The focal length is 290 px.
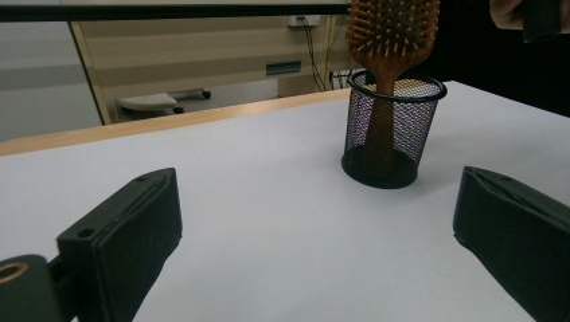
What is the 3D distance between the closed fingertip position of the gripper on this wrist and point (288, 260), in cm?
12.3

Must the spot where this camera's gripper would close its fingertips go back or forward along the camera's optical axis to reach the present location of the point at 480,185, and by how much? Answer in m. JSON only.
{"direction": "back", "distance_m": 0.033}

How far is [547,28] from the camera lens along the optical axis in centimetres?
26.5

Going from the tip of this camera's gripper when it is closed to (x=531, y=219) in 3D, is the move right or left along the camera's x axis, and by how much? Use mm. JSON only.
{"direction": "right", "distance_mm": 47}

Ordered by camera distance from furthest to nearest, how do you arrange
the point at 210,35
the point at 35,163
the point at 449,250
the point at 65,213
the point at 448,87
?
the point at 210,35 → the point at 448,87 → the point at 35,163 → the point at 65,213 → the point at 449,250

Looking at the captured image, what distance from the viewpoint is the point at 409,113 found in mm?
254

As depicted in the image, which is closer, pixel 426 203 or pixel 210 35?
pixel 426 203

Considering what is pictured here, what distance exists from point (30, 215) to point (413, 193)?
0.348m

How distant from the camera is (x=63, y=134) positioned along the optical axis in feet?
1.343

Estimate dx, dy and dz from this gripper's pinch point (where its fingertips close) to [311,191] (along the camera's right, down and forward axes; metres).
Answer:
(0.016, 0.022, 0.175)

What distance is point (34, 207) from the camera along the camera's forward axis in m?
0.257

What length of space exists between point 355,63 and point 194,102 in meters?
1.119

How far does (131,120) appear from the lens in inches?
69.88

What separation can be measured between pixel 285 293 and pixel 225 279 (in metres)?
0.043

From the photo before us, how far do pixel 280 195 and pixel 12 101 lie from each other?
1.288m

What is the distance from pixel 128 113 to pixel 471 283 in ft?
6.539

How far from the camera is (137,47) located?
3.965ft

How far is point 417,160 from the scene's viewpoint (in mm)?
294

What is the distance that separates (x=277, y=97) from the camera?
7.548 feet

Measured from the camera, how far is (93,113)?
4.012 ft

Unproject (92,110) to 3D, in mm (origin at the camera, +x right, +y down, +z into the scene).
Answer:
(-812, -213, 1217)

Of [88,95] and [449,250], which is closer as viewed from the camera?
[449,250]

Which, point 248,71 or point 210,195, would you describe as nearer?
point 210,195

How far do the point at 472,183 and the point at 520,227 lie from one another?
1.7 cm

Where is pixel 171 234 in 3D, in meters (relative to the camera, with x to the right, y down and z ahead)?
(-0.033, 0.021, 0.085)

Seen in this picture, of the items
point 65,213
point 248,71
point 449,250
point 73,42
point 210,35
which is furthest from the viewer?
point 248,71

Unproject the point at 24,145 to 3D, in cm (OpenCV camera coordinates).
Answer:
(-34.1, -2.1, 37.9)
